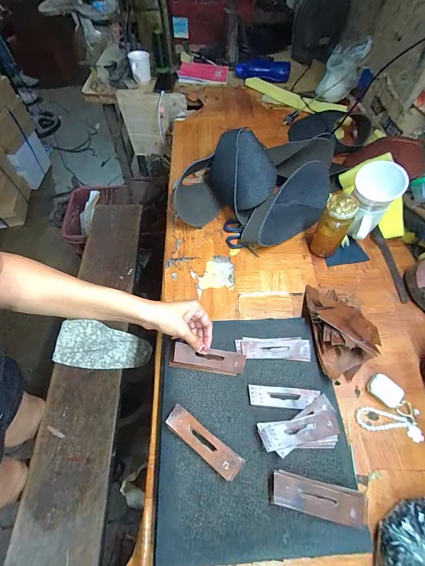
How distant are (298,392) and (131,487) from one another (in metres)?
0.451

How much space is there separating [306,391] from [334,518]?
161 mm

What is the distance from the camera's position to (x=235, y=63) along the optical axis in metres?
1.152

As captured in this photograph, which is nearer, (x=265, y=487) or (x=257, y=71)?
(x=265, y=487)

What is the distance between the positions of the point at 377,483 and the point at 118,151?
1.588 m

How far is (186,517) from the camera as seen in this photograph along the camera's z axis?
36.8 cm

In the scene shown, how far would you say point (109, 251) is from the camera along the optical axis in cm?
104.8

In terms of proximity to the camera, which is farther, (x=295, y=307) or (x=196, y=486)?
(x=295, y=307)

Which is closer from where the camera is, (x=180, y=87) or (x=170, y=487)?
(x=170, y=487)

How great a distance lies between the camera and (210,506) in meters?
0.376

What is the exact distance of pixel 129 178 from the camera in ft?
4.607

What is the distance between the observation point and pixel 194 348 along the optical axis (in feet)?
1.485

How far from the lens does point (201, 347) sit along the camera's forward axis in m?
0.454

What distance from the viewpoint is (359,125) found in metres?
0.875

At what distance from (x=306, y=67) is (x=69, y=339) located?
1.487m

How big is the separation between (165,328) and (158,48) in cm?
131.9

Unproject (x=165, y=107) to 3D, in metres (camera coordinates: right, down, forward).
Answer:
(-0.190, -0.710, 1.074)

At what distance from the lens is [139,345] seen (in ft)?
2.649

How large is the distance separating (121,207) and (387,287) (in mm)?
1010

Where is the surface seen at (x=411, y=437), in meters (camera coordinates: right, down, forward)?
(0.330, 0.257, 0.442)

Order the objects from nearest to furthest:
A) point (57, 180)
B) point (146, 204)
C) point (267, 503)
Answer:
point (267, 503)
point (146, 204)
point (57, 180)

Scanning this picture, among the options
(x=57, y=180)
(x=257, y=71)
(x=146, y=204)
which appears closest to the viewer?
(x=257, y=71)

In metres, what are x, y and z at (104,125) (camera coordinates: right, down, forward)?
(-0.966, -1.411, 2.384)
